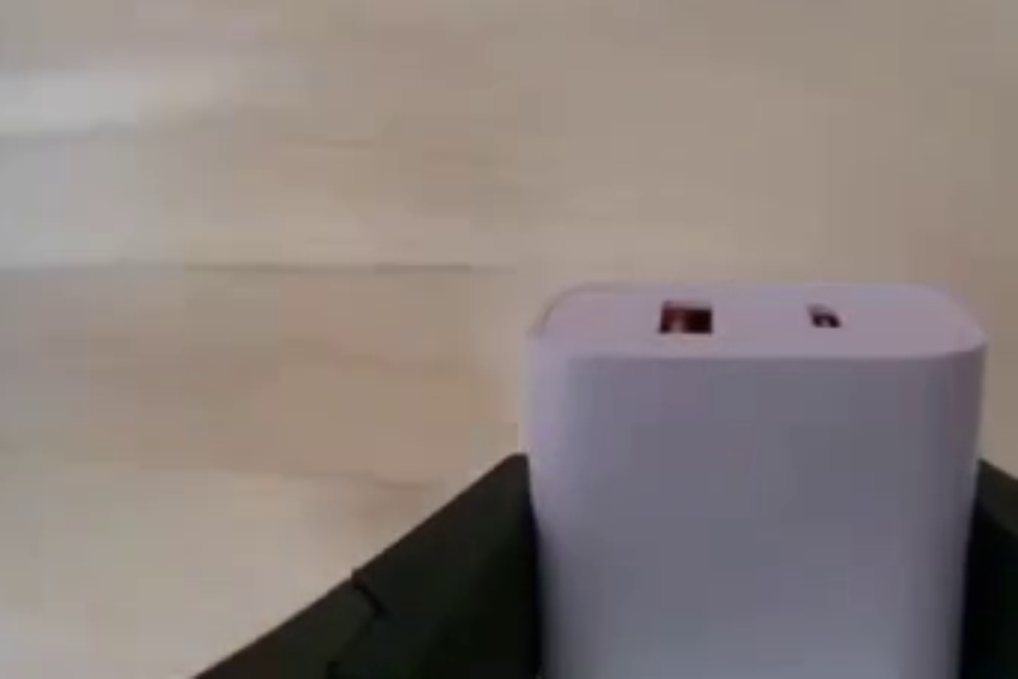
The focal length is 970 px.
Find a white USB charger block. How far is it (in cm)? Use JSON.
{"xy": [751, 412], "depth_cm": 8.3}
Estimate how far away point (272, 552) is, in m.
0.221
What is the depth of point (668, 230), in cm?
16.9
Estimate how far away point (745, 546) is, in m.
0.086
